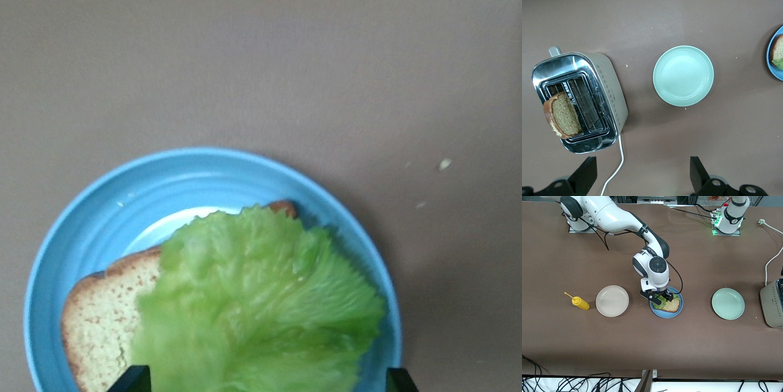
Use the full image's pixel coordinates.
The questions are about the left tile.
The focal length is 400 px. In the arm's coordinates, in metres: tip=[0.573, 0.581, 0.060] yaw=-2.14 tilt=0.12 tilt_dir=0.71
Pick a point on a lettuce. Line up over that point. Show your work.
Lettuce: at (256, 323)
Spot straight below the gripper: (279, 358)
Gap right in the image ≈ -0.010 m
Gap up in the image ≈ 0.016 m
Image right, in the arm's axes = (cos(yaw), sin(yaw)) = (cos(-2.14), sin(-2.14)) = (-0.539, -0.842)
Image up, in the arm's axes = (-sin(yaw), cos(yaw)) = (0.842, -0.539)
Move = gap right * image right + gap up * image up = -0.010 * (-0.539, -0.842) + 0.016 * (0.842, -0.539) = (0.019, 0.000) m
Target = tip + move = (0.573, 0.581) + (0.019, 0.000) = (0.592, 0.581) m
Length of the move = sqrt(0.019^2 + 0.000^2) = 0.019 m
Lined up before moving (within 0.02 m)? 0.019 < 0.02, so yes
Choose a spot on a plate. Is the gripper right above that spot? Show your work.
Plate: at (75, 235)
Spot straight below the gripper: (279, 358)
Gap right in the image ≈ -0.115 m
Gap up in the image ≈ 0.055 m
Image right, in the arm's axes = (cos(yaw), sin(yaw)) = (cos(-2.14), sin(-2.14)) = (-0.539, -0.842)
Image up, in the arm's axes = (-sin(yaw), cos(yaw)) = (0.842, -0.539)
Move = gap right * image right + gap up * image up = -0.115 * (-0.539, -0.842) + 0.055 * (0.842, -0.539) = (0.108, 0.067) m
Target = tip + move = (0.573, 0.581) + (0.108, 0.067) = (0.681, 0.648) m
Length of the move = sqrt(0.108^2 + 0.067^2) = 0.127 m
Lined up (within 0.02 m)? 0.127 >= 0.02, so no
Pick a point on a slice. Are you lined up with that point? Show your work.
Slice: at (103, 314)
Spot straight below the gripper: (279, 358)
Gap right in the image ≈ -0.098 m
Gap up in the image ≈ 0.013 m
Image right, in the arm's axes = (cos(yaw), sin(yaw)) = (cos(-2.14), sin(-2.14)) = (-0.539, -0.842)
Image up, in the arm's axes = (-sin(yaw), cos(yaw)) = (0.842, -0.539)
Move = gap right * image right + gap up * image up = -0.098 * (-0.539, -0.842) + 0.013 * (0.842, -0.539) = (0.064, 0.076) m
Target = tip + move = (0.573, 0.581) + (0.064, 0.076) = (0.637, 0.657) m
Length of the move = sqrt(0.064^2 + 0.076^2) = 0.099 m
Lined up (within 0.02 m)? 0.099 >= 0.02, so no
